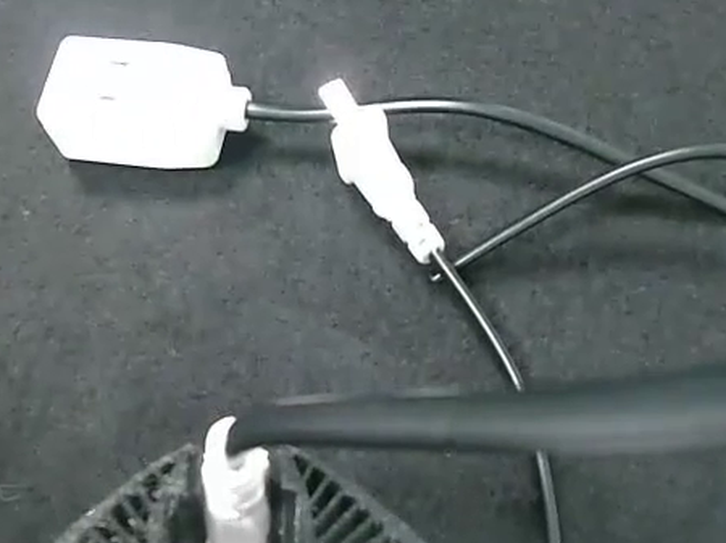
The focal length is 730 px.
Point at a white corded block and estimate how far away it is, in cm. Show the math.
Location: (134, 103)
Edge pixels: (42, 93), (244, 113)
Span in pixels = sqrt((244 - 42)**2 + (113 - 93)**2) = 203 px
Real span ~ 5.8 cm
Distance = focal length * real span / span in pixels = 730 * 5.8 / 203 = 20.9 cm
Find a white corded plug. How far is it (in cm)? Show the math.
Location: (368, 160)
Edge pixels: (332, 80), (416, 260)
Span in pixels = sqrt((416 - 332)**2 + (260 - 80)**2) = 199 px
Real span ~ 5.2 cm
Distance = focal length * real span / span in pixels = 730 * 5.2 / 199 = 19.1 cm
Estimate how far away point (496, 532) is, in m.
0.164
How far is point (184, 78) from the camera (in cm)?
19.8
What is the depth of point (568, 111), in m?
0.197
